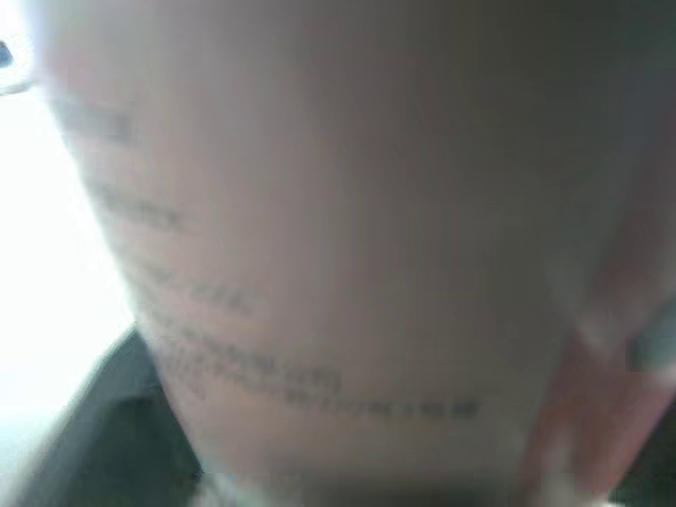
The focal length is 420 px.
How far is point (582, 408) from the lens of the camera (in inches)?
2.46

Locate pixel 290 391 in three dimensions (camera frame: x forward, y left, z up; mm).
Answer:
(63, 7, -21)

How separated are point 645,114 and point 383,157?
30 mm

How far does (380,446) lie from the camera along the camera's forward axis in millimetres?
65

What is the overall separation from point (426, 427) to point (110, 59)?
6.6cm

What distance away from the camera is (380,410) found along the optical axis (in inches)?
2.40

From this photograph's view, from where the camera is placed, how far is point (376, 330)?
0.055 m

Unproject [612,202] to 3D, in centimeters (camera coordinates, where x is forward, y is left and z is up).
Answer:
(5.0, -3.3, 0.6)

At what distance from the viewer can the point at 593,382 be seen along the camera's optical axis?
6.1 centimetres

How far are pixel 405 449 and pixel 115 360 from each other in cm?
4.7

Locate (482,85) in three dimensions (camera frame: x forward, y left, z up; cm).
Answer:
(4.5, -1.5, 1.8)

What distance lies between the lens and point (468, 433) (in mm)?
63

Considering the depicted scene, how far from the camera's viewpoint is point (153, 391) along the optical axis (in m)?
0.066

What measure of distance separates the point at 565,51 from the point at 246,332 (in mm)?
53

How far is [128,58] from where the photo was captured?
0.166 ft

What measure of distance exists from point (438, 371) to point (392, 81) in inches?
1.49

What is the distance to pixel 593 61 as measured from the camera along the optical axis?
44 millimetres

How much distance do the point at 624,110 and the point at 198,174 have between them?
2.02 inches
